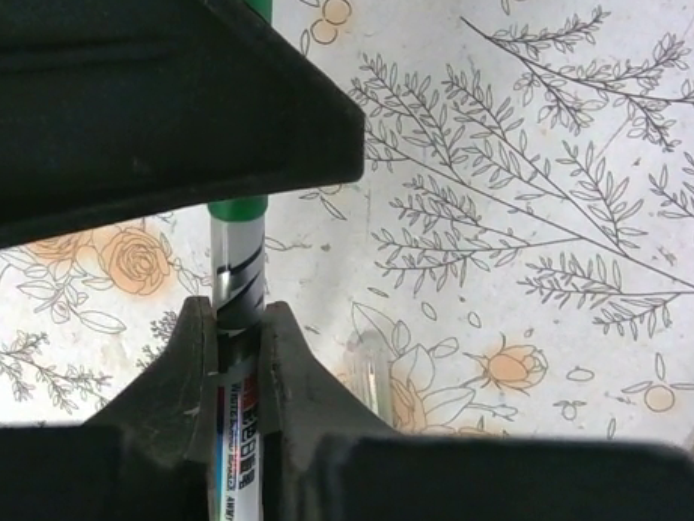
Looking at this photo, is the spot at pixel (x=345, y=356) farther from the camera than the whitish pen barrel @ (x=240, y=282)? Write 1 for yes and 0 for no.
1
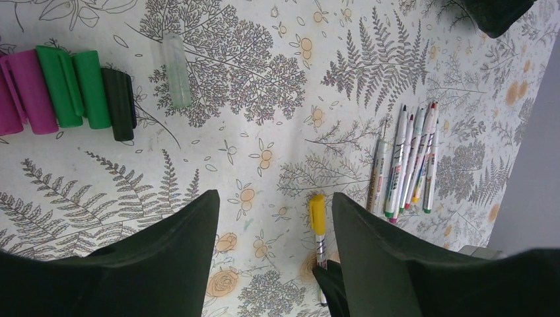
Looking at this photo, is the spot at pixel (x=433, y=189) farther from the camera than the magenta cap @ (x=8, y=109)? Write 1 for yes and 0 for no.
1
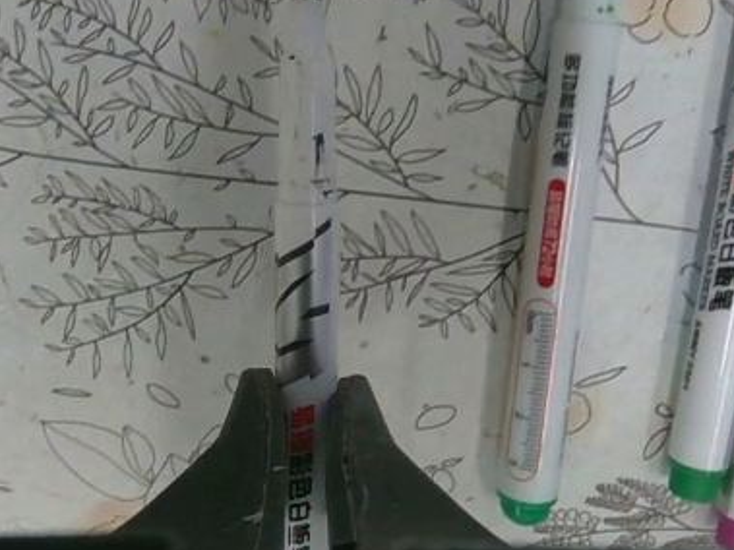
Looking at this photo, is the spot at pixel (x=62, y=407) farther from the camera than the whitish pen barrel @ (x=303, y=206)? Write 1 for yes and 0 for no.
1
